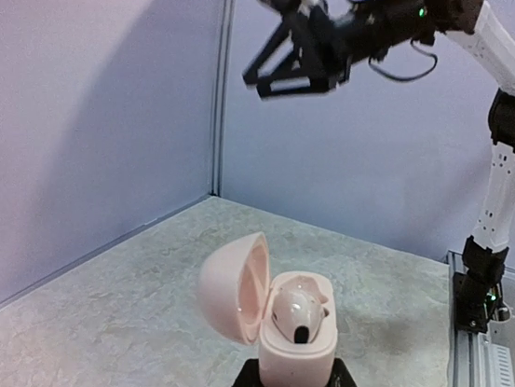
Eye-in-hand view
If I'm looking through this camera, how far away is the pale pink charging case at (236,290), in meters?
Depth: 0.073 meters.
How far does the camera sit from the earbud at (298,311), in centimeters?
Approximately 7.5 centimeters.
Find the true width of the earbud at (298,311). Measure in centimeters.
My estimate is 1.3 centimeters.
